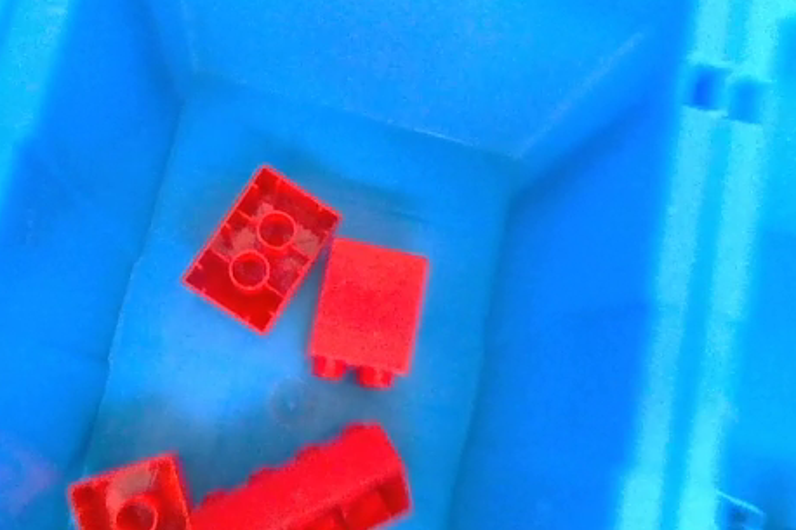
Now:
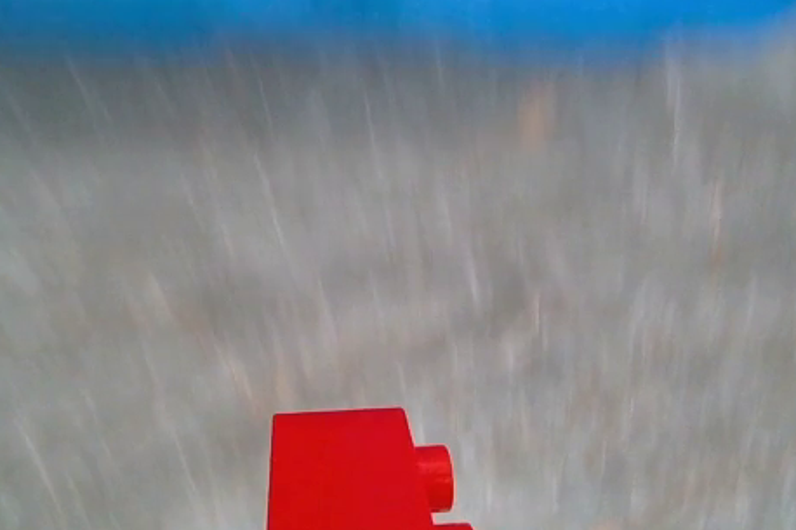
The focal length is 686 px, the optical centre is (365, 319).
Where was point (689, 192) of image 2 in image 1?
out of view
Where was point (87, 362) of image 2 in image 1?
out of view
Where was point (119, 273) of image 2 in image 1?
out of view
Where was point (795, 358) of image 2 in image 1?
out of view
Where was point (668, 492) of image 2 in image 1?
out of view
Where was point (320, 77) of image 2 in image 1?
out of view
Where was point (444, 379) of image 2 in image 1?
out of view
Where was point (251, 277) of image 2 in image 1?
out of view
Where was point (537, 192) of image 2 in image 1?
out of view
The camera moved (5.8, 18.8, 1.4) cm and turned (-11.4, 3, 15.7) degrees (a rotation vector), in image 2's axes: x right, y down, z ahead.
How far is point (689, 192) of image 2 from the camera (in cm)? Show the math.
Same point in image 1: out of view, so can't triangulate
Depth by eye: about 27.5 cm
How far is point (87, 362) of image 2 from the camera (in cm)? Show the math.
Same point in image 1: out of view, so can't triangulate
Depth by eye: about 23.4 cm
